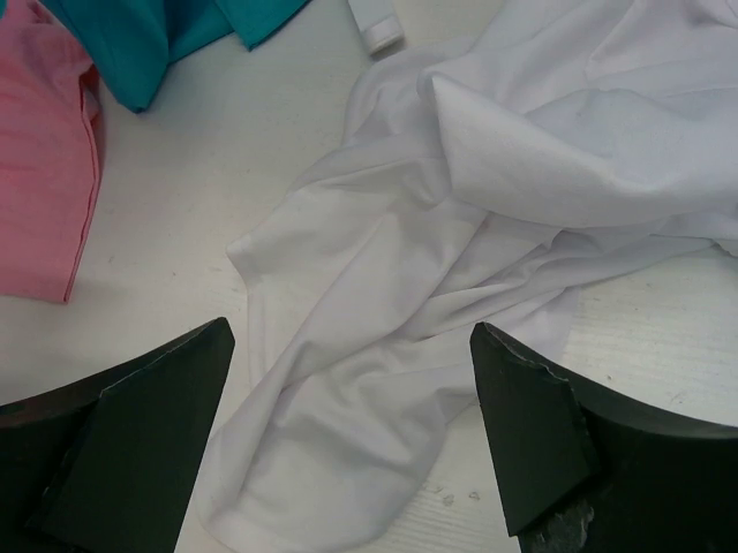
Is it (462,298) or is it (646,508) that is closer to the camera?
(646,508)

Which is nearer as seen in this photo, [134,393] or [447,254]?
[134,393]

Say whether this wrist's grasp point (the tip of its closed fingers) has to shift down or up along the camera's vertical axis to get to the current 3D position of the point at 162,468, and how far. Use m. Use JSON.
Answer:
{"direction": "down", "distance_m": 0.027}

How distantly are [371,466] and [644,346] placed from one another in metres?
0.169

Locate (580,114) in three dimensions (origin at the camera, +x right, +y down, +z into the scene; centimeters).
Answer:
(10.1, -8.0, 21.3)

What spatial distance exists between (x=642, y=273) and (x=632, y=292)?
0.041ft

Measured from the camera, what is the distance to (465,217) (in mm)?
250

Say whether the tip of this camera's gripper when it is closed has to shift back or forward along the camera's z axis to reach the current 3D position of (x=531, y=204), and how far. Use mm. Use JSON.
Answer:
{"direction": "forward", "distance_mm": 59}

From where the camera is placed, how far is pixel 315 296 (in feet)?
1.025

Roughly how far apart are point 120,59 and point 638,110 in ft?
1.185

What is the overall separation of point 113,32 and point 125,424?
358mm

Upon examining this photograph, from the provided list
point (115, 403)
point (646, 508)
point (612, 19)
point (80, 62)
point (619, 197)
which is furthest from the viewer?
point (80, 62)

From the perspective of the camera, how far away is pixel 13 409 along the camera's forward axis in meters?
0.078

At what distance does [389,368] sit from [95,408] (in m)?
0.214

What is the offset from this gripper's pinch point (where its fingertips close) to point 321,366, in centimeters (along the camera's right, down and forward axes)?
(-2.3, 3.4, 12.4)

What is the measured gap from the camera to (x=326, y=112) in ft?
1.147

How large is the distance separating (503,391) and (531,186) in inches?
4.55

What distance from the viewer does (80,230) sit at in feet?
1.268

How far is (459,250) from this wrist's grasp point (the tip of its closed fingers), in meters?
0.123

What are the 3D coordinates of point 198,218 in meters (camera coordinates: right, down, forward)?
(-0.136, -0.052, 0.358)

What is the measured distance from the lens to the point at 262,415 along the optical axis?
0.882 feet

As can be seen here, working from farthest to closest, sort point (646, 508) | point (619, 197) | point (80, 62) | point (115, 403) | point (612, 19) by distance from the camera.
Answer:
1. point (80, 62)
2. point (612, 19)
3. point (619, 197)
4. point (115, 403)
5. point (646, 508)

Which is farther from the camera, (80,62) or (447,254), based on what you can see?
(80,62)

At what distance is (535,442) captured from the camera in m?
0.098

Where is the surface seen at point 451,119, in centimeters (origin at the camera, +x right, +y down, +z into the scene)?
(3.7, -7.4, 20.4)

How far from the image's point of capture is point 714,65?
25.1cm

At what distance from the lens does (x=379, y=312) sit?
27.2 centimetres
